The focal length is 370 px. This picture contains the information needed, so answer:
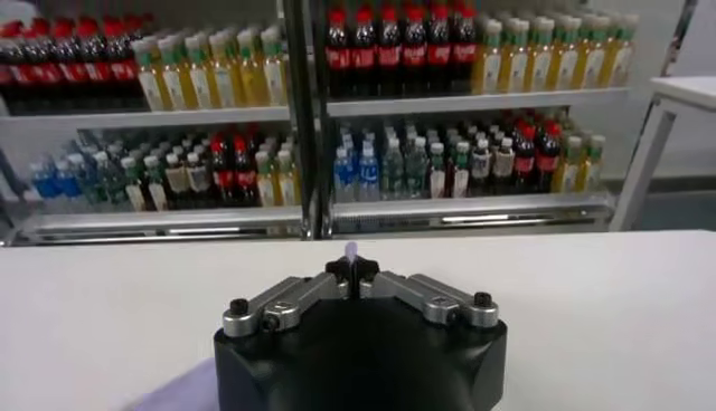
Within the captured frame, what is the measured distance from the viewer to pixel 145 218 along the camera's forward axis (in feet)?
3.897

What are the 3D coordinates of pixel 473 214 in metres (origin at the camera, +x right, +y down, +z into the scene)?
(0.357, 0.016, 1.185)

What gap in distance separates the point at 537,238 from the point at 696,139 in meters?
2.160

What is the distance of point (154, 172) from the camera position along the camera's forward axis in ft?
3.895

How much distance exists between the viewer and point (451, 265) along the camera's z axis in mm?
324

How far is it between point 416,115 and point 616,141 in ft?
2.152

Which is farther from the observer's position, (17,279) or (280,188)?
(280,188)

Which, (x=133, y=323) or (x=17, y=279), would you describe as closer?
(x=133, y=323)

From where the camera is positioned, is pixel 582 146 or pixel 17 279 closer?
pixel 17 279

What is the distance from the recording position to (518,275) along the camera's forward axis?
31.0 cm

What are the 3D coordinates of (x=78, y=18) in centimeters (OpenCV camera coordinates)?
(-92.7, -62.7, 120.5)

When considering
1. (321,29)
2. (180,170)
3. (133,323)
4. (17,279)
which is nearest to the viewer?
(133,323)

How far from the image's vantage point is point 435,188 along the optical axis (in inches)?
47.38

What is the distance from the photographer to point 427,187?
47.97 inches

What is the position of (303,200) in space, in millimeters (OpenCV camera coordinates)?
(-180, -29, 1148)

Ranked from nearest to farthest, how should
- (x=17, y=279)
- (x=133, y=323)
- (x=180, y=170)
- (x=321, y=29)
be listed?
1. (x=133, y=323)
2. (x=17, y=279)
3. (x=321, y=29)
4. (x=180, y=170)

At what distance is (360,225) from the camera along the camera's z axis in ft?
3.990

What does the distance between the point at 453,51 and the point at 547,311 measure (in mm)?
936

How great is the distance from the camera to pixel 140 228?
1.182 meters

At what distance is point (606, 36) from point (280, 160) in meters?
1.011

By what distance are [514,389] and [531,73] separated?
3.466 ft

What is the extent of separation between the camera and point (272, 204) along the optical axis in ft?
4.055

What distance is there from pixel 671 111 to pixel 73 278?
46.88 inches
